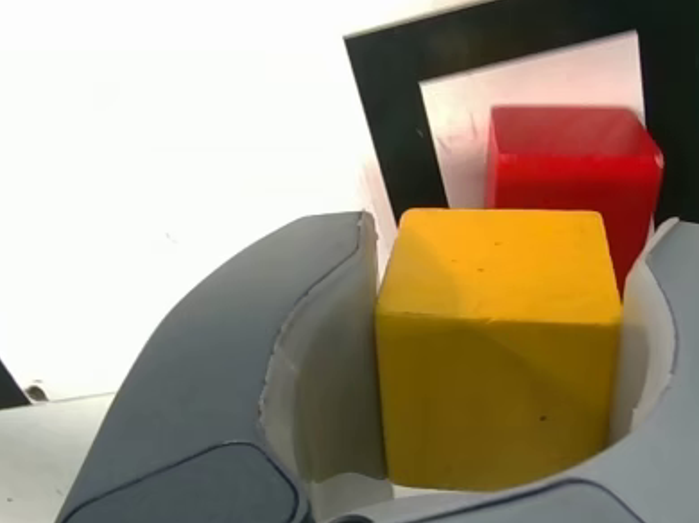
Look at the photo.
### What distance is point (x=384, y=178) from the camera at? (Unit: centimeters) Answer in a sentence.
In this image, the depth of point (x=384, y=178) is roughly 22.1 centimeters.

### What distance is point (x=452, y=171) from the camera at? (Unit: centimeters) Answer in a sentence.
In this image, the depth of point (x=452, y=171) is roughly 21.7 centimeters.

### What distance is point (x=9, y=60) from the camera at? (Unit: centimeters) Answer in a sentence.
In this image, the depth of point (x=9, y=60) is roughly 21.9 centimeters.

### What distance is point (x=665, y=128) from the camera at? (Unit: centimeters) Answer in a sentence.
In this image, the depth of point (x=665, y=128) is roughly 20.1 centimeters.

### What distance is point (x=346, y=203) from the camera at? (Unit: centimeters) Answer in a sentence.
In this image, the depth of point (x=346, y=203) is roughly 22.7 centimeters.

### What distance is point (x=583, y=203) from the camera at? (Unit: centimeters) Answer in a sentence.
In this image, the depth of point (x=583, y=203) is roughly 17.1 centimeters.

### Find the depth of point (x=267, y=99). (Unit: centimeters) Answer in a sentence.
The estimated depth of point (x=267, y=99) from the camera is 21.4 centimeters.

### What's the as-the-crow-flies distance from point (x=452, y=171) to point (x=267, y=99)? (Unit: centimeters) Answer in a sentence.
The actual distance between point (x=452, y=171) and point (x=267, y=99) is close to 6.0 centimeters.

